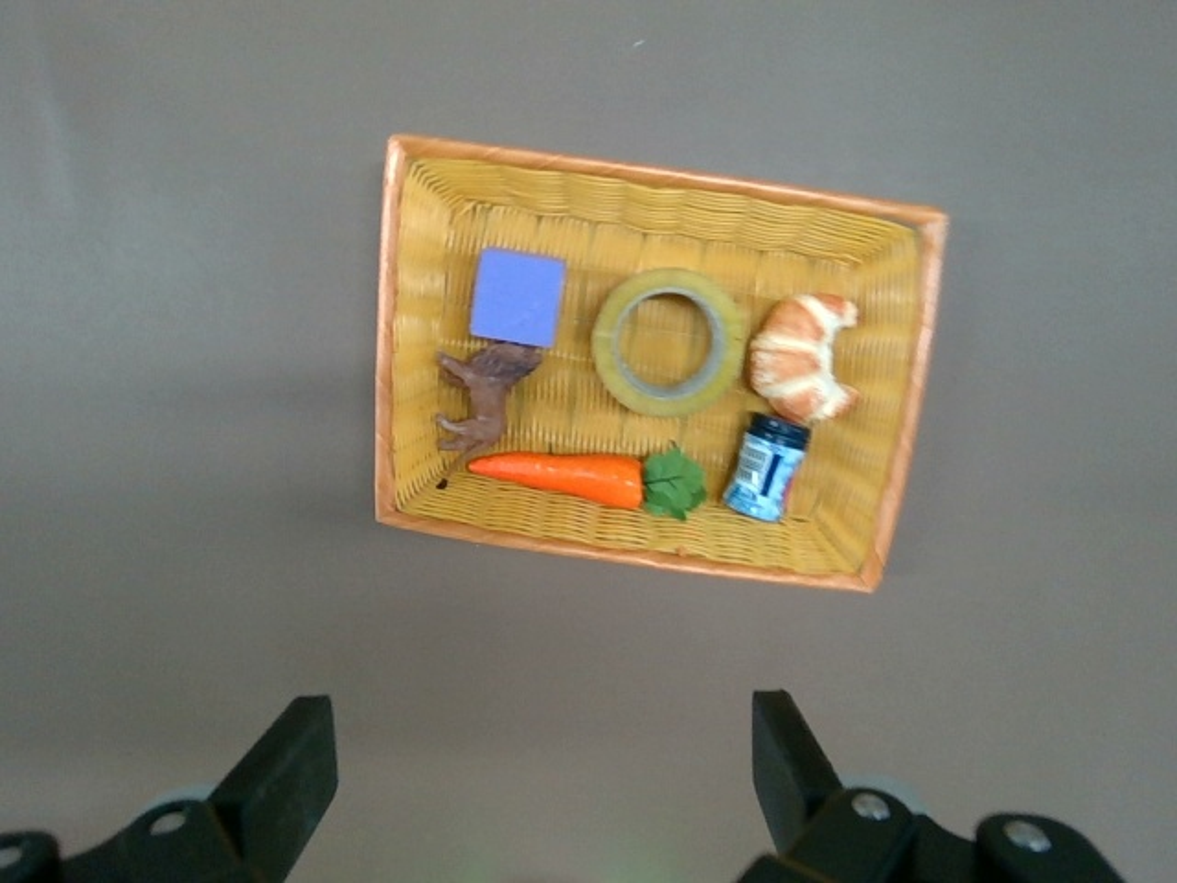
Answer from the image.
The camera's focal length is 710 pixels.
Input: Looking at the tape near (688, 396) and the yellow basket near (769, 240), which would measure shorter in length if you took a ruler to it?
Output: The tape
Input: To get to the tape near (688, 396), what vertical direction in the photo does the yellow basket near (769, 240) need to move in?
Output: Down
